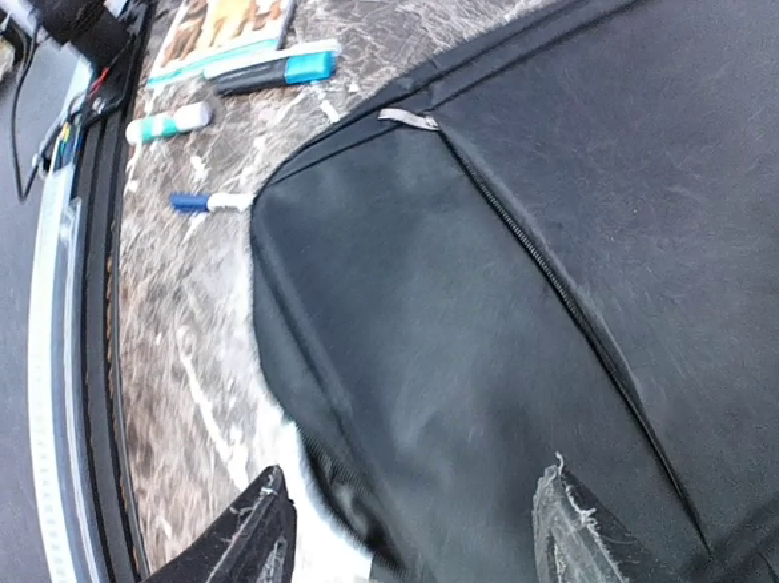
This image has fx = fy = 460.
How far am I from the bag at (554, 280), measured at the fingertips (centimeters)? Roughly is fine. About 12 centimeters.
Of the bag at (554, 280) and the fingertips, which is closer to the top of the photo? The bag at (554, 280).
